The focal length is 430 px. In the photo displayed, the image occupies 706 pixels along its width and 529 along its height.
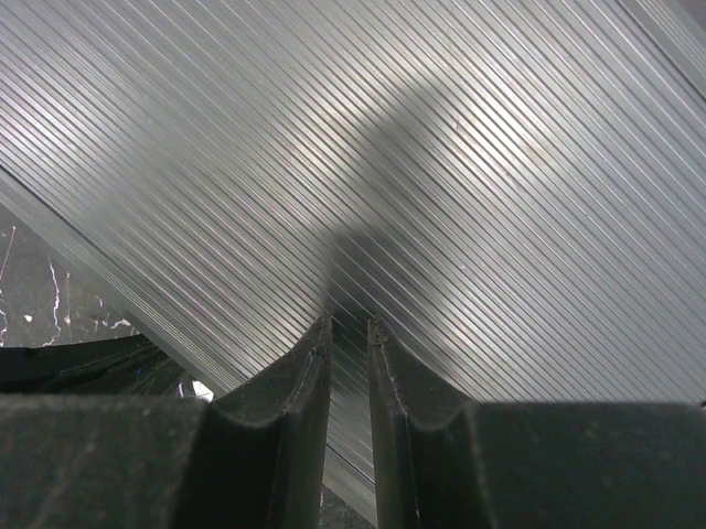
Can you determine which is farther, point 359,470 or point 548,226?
point 359,470

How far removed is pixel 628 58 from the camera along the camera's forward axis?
12.2cm

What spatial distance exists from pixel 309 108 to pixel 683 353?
0.481ft

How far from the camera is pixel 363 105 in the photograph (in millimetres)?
131

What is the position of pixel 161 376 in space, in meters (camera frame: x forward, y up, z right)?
(0.205, -0.051, -0.091)

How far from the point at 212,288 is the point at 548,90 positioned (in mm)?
125

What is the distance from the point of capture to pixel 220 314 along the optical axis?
154mm

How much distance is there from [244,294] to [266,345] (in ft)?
0.068

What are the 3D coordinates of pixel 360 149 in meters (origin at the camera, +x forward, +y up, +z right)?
(0.135, 0.037, 0.002)

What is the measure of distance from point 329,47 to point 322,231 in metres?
0.056

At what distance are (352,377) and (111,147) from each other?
0.114 meters

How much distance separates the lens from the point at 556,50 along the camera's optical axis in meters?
0.123

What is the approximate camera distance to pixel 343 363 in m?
0.155

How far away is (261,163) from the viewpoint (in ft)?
0.458

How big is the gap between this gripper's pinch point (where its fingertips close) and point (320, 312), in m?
0.011

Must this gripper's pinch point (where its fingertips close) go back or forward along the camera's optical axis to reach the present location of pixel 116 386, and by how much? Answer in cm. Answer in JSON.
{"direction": "forward", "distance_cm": 3.3}

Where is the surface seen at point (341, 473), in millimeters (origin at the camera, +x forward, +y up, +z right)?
(169, -80, -5)

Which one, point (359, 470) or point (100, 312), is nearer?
point (359, 470)

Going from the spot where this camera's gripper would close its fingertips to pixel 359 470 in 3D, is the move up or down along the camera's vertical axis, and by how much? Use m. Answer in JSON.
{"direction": "down", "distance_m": 0.058}

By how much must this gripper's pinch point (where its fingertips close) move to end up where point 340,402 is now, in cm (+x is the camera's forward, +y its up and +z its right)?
(1.0, -3.0, -0.3)

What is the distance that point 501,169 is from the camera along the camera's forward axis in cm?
13.4

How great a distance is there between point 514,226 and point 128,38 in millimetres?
134

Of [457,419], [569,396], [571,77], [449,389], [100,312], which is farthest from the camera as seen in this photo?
[100,312]

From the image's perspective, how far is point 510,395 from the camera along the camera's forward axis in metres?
0.153

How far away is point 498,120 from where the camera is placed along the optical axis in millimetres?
130

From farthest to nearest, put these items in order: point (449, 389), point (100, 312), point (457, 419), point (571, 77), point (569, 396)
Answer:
point (100, 312)
point (569, 396)
point (571, 77)
point (449, 389)
point (457, 419)
